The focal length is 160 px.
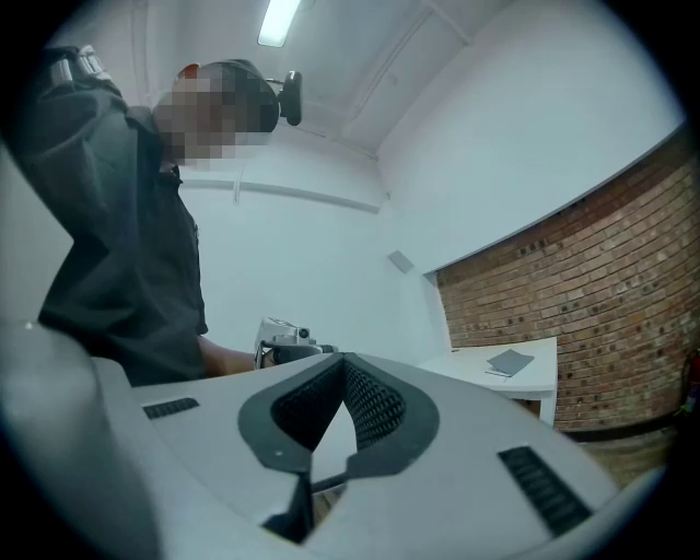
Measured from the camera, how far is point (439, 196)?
47.10 inches

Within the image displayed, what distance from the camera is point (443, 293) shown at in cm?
135.0

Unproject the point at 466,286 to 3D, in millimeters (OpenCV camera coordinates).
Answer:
(953, 76, 1156)

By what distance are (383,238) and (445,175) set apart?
2.576ft

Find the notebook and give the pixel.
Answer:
[508, 362]

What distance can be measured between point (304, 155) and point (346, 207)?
76.1 cm

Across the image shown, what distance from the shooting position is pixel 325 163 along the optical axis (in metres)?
1.571

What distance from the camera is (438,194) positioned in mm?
1206

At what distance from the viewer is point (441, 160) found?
1.136m

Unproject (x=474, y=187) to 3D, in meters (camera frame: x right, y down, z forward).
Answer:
(0.905, -0.636, 0.926)

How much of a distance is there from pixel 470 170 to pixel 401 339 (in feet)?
4.623

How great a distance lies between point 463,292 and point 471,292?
0.075 meters

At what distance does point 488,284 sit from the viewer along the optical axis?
994mm

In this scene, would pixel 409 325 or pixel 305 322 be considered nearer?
pixel 305 322

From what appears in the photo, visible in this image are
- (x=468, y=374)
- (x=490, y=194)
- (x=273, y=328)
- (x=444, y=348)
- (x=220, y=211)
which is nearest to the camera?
(x=273, y=328)

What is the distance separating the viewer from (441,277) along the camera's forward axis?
1.377m

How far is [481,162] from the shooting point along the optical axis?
2.745 feet

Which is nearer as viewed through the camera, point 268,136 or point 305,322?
point 305,322
